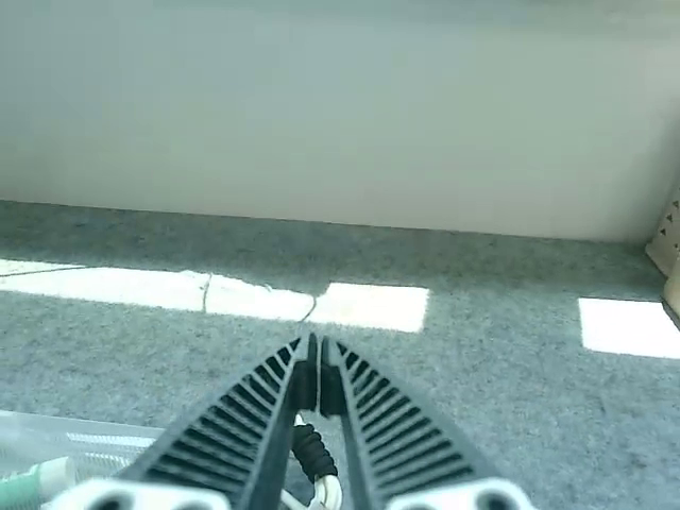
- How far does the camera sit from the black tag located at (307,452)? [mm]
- Roughly 270 millimetres
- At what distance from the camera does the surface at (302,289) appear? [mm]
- Roughly 430 millimetres
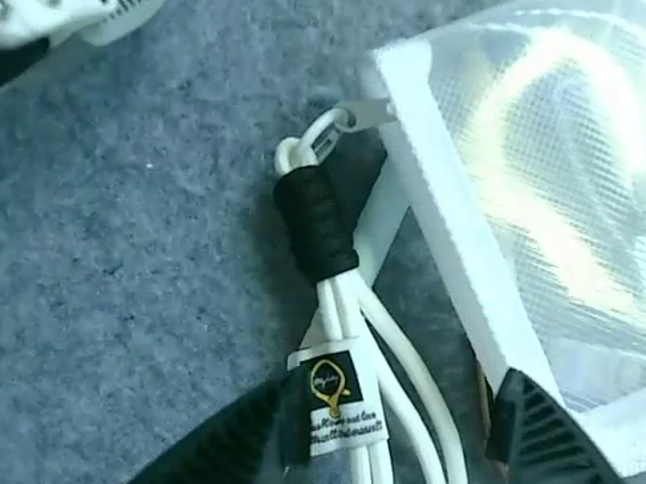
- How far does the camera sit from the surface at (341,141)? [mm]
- Roughly 185 millimetres
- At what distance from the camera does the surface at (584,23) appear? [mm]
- Roughly 159 millimetres
